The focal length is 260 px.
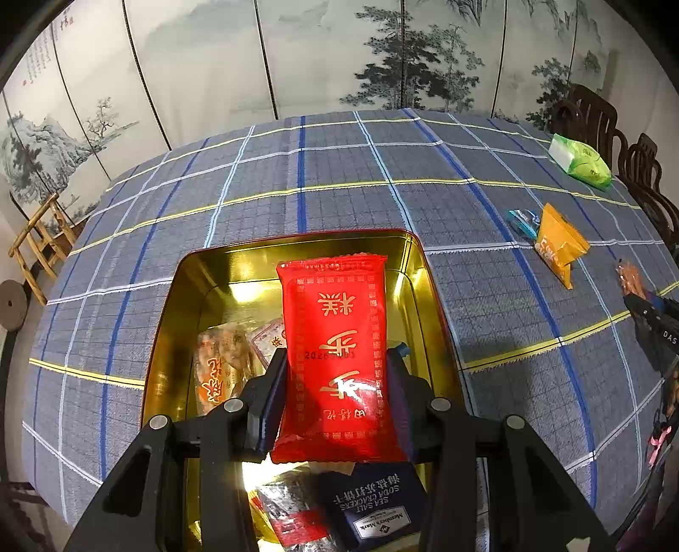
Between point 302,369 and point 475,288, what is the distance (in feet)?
0.54

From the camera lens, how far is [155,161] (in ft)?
1.40

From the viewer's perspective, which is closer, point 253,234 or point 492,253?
point 492,253

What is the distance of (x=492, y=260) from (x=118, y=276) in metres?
0.42

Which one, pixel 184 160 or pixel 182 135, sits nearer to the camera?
pixel 184 160

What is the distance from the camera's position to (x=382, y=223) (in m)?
0.25

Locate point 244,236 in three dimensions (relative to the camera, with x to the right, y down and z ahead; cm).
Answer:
(-9.6, -5.3, 25.1)

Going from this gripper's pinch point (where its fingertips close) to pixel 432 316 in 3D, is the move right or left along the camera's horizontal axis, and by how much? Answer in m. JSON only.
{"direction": "right", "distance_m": 0.056}

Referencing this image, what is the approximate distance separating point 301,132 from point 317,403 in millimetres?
430

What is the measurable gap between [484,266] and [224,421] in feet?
0.75

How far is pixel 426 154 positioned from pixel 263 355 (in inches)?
13.25

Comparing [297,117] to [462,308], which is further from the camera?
[297,117]

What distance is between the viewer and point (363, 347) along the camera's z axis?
0.351ft

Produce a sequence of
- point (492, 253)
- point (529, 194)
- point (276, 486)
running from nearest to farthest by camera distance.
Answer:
point (276, 486), point (492, 253), point (529, 194)

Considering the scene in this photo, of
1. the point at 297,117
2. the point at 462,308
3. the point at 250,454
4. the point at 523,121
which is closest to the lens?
the point at 250,454

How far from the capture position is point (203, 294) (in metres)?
0.20

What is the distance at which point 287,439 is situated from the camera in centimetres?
9.3

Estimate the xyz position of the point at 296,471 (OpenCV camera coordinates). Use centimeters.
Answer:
(-2.2, 9.7, 11.3)

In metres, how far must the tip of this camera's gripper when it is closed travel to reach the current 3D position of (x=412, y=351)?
0.07

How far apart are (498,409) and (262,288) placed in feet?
0.67

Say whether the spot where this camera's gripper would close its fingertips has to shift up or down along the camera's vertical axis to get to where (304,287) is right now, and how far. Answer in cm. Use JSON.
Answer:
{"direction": "up", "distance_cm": 3.5}

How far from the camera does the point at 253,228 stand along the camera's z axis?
256 millimetres

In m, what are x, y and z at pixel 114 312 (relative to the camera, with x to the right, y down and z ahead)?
(-0.248, 0.026, 0.210)

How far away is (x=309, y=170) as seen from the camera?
310 mm

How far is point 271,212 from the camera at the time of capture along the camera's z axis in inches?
10.51

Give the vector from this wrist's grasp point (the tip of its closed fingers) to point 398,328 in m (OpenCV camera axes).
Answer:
(0.044, -0.006, 0.054)

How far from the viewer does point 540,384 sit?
14.7 centimetres
